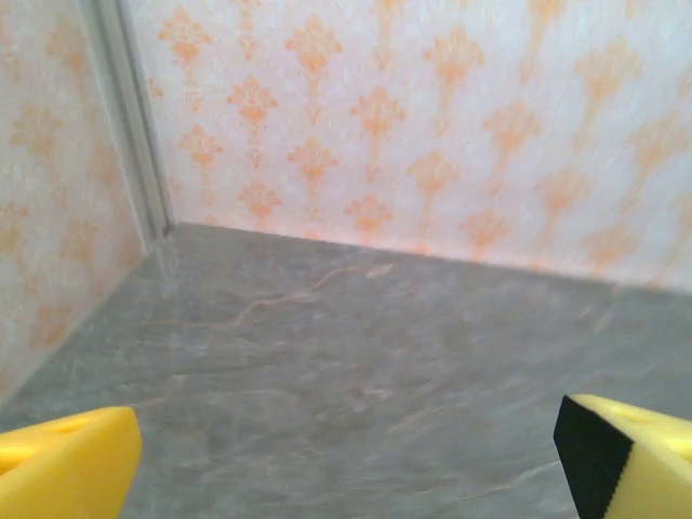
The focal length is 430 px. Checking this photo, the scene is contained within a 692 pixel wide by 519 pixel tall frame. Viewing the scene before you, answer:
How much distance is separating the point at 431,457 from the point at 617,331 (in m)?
0.26

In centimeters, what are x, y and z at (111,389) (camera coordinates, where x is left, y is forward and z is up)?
(19.0, 35.1, -10.7)

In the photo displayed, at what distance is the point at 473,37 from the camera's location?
0.40 m

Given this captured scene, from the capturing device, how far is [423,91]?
439mm

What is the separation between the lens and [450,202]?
502mm

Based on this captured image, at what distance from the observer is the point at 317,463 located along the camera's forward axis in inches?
12.08

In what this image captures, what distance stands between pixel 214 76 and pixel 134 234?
0.23m

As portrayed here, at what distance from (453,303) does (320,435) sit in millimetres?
210

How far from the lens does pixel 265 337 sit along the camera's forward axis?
0.40m

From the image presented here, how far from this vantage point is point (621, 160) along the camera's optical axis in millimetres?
440

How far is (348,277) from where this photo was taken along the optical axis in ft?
1.59

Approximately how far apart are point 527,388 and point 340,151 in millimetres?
314

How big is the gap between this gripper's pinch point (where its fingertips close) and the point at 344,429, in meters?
0.26

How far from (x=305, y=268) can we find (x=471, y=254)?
0.679 feet

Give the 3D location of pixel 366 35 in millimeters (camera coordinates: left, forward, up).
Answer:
(-25, 420, 224)

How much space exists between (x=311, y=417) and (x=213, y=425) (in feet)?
0.25

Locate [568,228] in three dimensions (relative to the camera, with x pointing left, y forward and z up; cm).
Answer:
(-26.4, 49.1, 3.7)

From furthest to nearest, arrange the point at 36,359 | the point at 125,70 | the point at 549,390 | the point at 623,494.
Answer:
the point at 125,70, the point at 36,359, the point at 549,390, the point at 623,494

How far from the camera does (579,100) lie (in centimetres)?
41.6

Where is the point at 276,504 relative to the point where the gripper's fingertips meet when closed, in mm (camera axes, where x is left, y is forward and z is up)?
(44, 189, -129)

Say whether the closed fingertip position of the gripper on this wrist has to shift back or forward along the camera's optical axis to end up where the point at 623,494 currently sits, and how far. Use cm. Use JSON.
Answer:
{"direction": "back", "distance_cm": 2.0}

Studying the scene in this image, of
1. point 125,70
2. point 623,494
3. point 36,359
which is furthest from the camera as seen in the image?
point 125,70

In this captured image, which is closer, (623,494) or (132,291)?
(623,494)

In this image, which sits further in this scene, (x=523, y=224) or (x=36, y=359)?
(x=523, y=224)

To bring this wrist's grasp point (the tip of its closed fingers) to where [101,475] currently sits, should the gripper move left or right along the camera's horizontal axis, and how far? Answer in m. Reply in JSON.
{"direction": "left", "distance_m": 0.048}

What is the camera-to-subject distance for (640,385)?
14.83 inches
